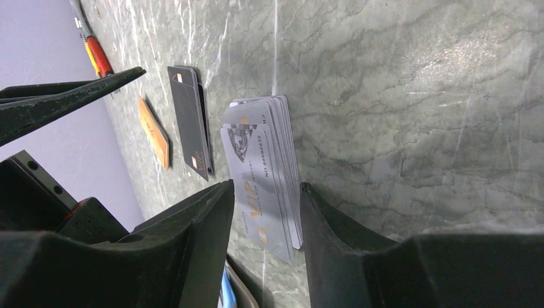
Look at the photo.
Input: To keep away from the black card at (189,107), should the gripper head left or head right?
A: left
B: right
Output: B
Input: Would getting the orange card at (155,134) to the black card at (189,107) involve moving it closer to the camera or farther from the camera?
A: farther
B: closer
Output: B
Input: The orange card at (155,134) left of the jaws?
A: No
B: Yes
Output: B
